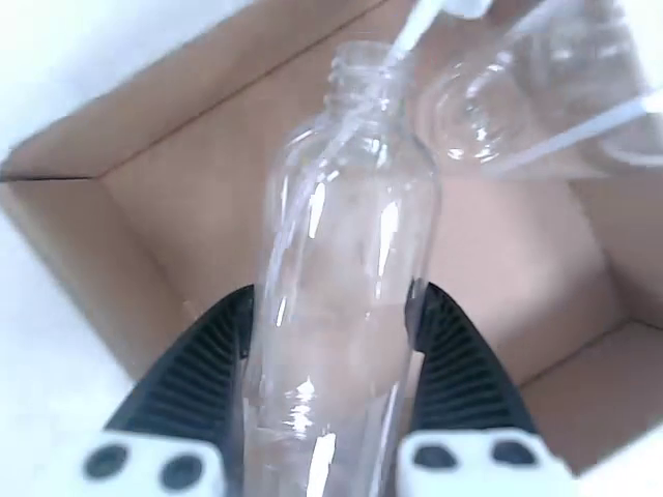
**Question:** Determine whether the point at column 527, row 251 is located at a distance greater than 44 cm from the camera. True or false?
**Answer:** False.

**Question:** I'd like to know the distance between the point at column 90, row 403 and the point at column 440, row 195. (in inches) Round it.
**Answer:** 6 in.

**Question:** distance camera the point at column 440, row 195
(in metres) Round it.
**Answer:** 0.17 m.

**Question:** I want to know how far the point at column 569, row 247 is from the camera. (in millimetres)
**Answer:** 184 mm.

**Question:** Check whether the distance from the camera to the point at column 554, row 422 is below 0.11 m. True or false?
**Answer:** False.

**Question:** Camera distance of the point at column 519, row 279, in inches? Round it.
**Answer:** 7 in.

